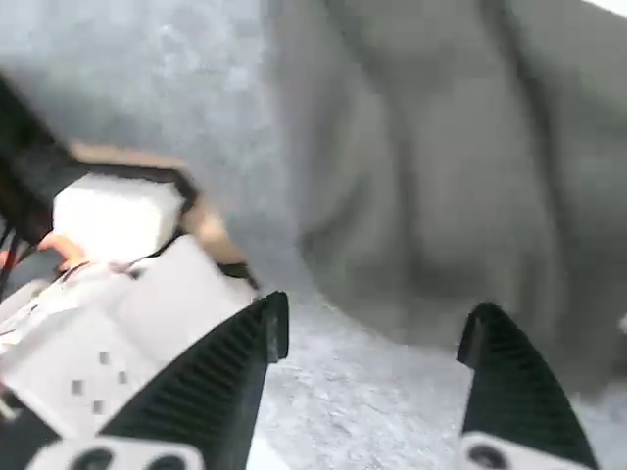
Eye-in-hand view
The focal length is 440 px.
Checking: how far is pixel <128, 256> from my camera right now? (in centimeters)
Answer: 20.5 centimeters.
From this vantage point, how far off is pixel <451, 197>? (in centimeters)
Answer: 15.1 centimeters.
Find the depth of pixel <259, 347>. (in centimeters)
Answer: 11.4 centimeters.
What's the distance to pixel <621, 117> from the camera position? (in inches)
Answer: 4.8 inches.
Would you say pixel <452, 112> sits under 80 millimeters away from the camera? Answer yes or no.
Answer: No.
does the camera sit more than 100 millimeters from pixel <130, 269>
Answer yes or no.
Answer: Yes.
